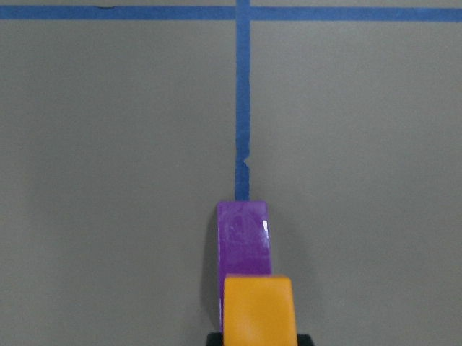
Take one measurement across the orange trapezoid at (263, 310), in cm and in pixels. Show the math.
Actual size ≈ 3.1 cm
Edges: (223, 310), (294, 310)
Apparent size = 294 − 223 = 71 px
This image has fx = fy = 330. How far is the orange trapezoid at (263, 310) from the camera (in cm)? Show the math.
Depth = focal length × actual size / apparent size = 330 × 3.1 / 71 = 14.4 cm
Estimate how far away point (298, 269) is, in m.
0.23
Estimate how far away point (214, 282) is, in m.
0.22
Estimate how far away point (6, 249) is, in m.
0.22
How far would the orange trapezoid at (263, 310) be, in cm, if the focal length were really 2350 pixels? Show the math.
Depth = focal length × actual size / apparent size = 2350 × 3.1 / 71 = 102.6 cm
